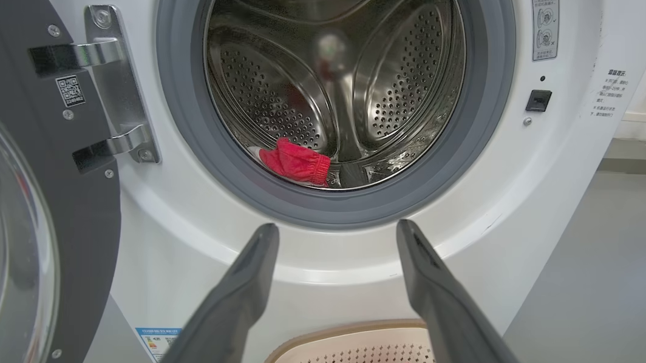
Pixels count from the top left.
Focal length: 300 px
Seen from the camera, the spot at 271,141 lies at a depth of 36.8cm.
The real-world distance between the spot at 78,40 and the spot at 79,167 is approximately 9.7cm.
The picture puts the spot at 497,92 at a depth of 26.3cm.
